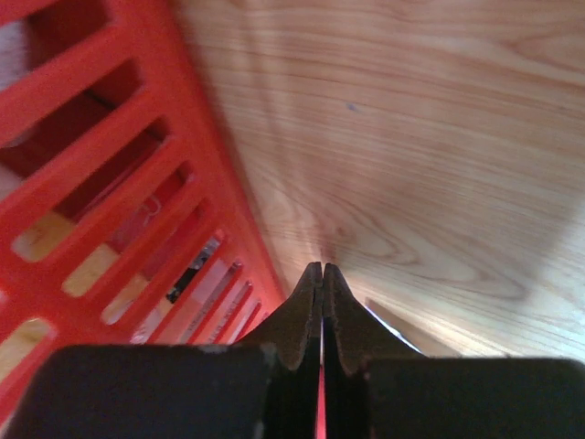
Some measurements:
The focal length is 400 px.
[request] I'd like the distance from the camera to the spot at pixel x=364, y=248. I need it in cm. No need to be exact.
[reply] approx. 13 centimetres
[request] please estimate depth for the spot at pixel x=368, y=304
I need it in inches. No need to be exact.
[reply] approx. 6 inches
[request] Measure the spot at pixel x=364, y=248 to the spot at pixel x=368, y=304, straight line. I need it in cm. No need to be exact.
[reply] approx. 4 centimetres
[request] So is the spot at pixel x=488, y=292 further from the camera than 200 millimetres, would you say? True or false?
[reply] false
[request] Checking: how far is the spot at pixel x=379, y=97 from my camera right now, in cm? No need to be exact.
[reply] approx. 8 centimetres
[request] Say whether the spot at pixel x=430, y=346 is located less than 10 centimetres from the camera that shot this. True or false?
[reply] false
